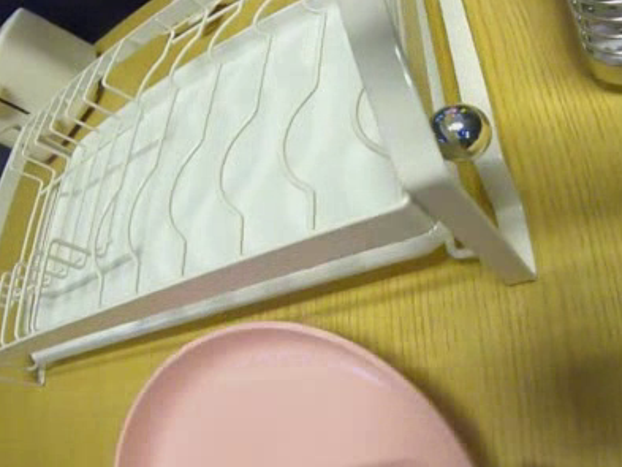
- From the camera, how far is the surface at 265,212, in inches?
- 10.5 inches
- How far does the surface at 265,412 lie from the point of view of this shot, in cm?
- 21.2 centimeters
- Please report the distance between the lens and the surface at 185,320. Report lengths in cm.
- 27.2 centimeters
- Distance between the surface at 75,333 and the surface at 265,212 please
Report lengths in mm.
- 125 millimeters
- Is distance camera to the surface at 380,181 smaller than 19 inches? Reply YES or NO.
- YES
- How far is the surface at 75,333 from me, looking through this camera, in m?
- 0.254 meters
